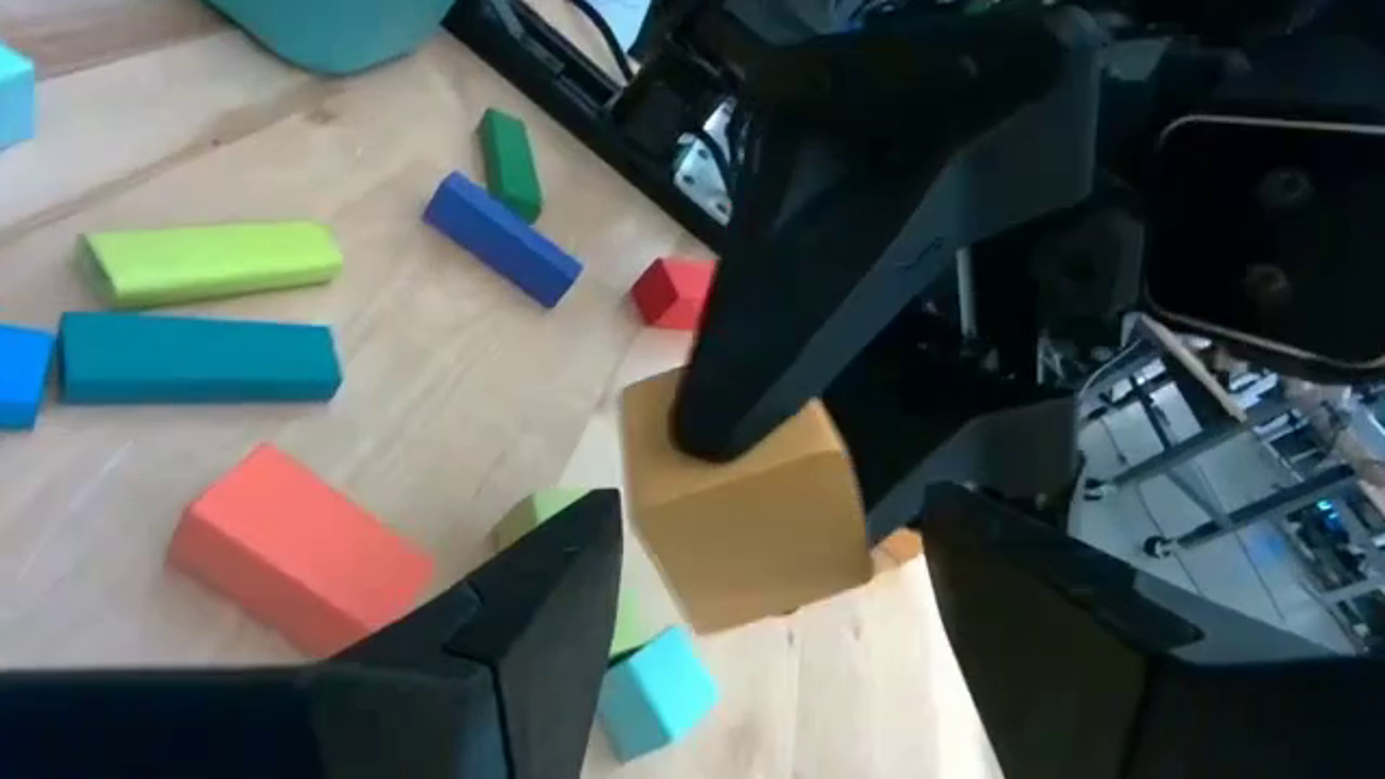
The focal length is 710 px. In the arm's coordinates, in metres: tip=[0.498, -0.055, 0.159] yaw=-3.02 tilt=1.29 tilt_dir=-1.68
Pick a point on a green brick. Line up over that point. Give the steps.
Green brick: at (185, 262)
Where the gripper would land: below the picture
Error right in the picture: about -0.119 m
Error up in the picture: about 0.128 m
Picture right, in the arm's axes = (cos(yaw), sin(yaw)) = (cos(-3.02), sin(-3.02)) = (-0.993, -0.121)
Picture up, in the arm's axes = (-sin(yaw), cos(yaw)) = (0.121, -0.993)
Move = error right * picture right + error up * picture up = -0.119 * (-0.993, -0.121) + 0.128 * (0.121, -0.993) = (0.134, -0.113) m
New position = tip + move = (0.498, -0.055) + (0.134, -0.113) = (0.632, -0.168) m
Distance to move = sqrt(0.134^2 + (-0.113)^2) = 0.175 m
Lined up to begin with (within 0.02 m)? 0.175 >= 0.02, so no
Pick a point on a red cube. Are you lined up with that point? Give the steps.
Red cube: at (676, 282)
Where the gripper would land: below the picture
Error right in the picture: about 0.061 m
Error up in the picture: about 0.265 m
Picture right, in the arm's axes = (cos(yaw), sin(yaw)) = (cos(-3.02), sin(-3.02)) = (-0.993, -0.121)
Picture up, in the arm's axes = (-sin(yaw), cos(yaw)) = (0.121, -0.993)
Move = error right * picture right + error up * picture up = 0.061 * (-0.993, -0.121) + 0.265 * (0.121, -0.993) = (-0.029, -0.271) m
New position = tip + move = (0.498, -0.055) + (-0.029, -0.271) = (0.469, -0.326) m
Distance to move = sqrt((-0.029)^2 + (-0.271)^2) = 0.273 m
Lined up (within 0.02 m)? 0.273 >= 0.02, so no
